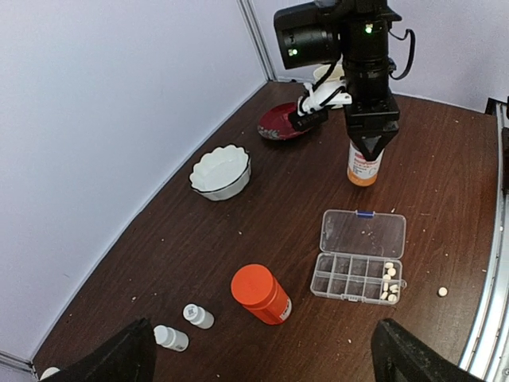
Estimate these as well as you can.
How far off are the gripper fingertips from the orange bottle at pixel (257, 290), in centimeters? Answer in JSON.
Answer: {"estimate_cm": 20.6}
